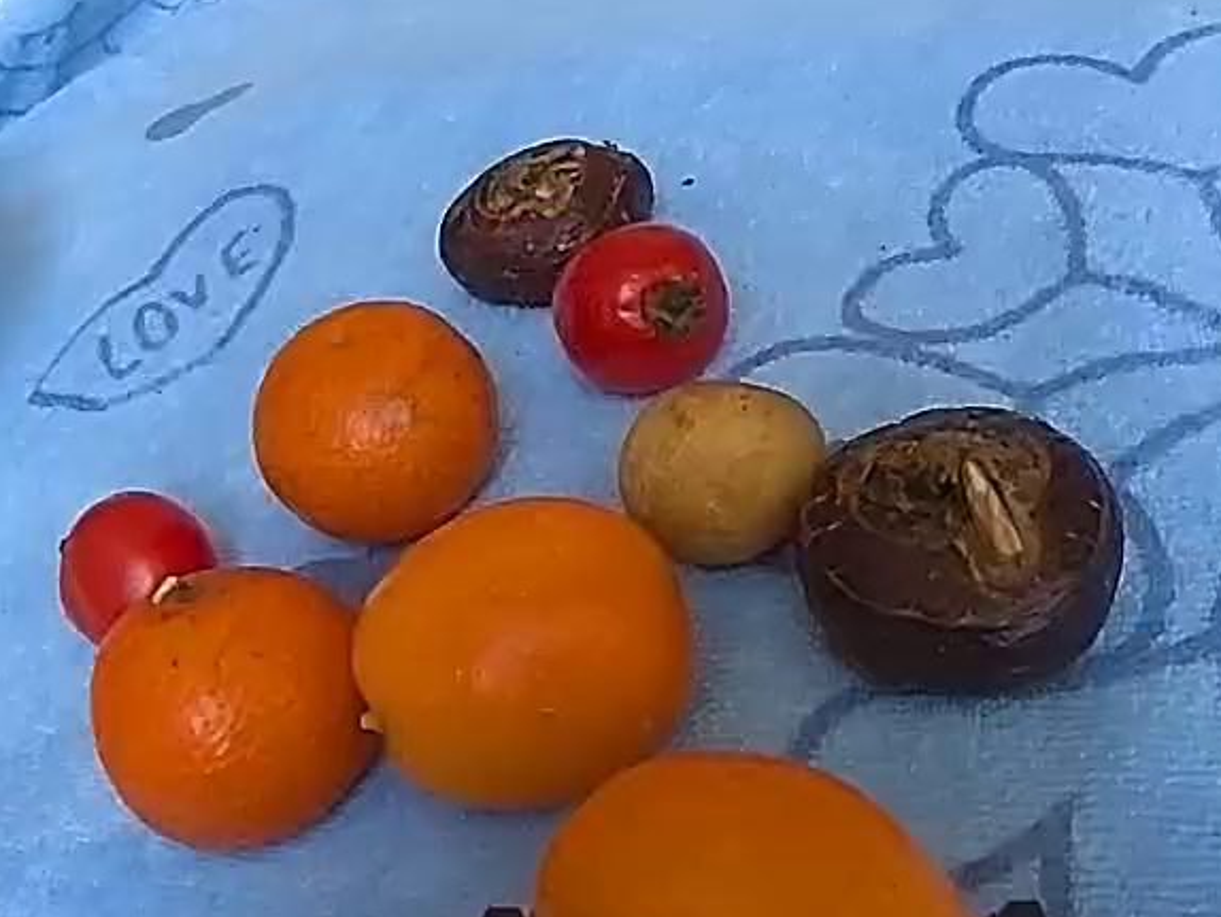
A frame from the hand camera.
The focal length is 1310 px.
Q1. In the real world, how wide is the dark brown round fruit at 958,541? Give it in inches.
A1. ~1.5 inches

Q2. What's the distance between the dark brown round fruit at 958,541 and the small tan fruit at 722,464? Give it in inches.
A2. ~1.5 inches

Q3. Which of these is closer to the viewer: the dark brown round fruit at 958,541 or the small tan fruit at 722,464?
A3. The dark brown round fruit

